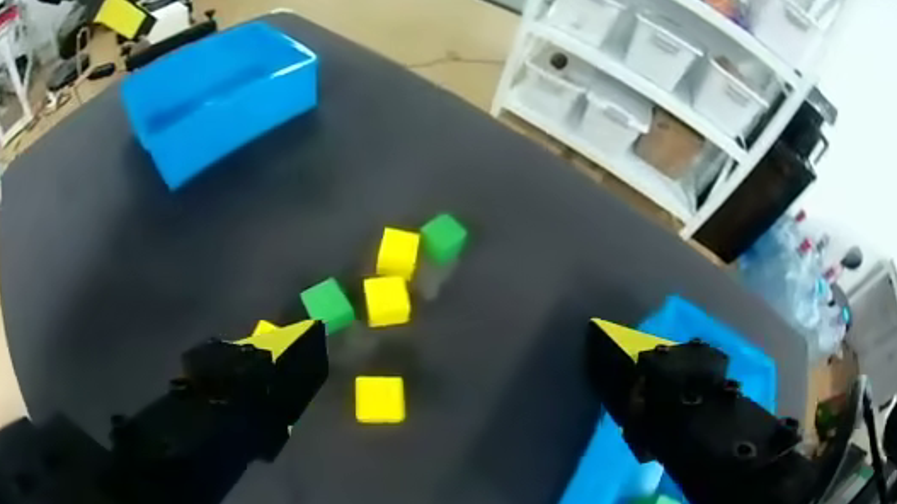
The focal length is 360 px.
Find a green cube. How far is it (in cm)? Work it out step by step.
Position in the image: (445, 235)
Opposite edges: (427, 223), (458, 254)
Apparent size = √((458 - 427)² + (254 - 223)²) = 44 px
Actual size ≈ 3.8 cm
Depth = focal length × actual size / apparent size = 360 × 3.8 / 44 = 31.1 cm
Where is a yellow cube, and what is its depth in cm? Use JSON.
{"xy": [380, 394], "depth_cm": 20.6}
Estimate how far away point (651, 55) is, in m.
1.170
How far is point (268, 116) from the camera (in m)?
0.353
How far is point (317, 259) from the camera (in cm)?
29.1
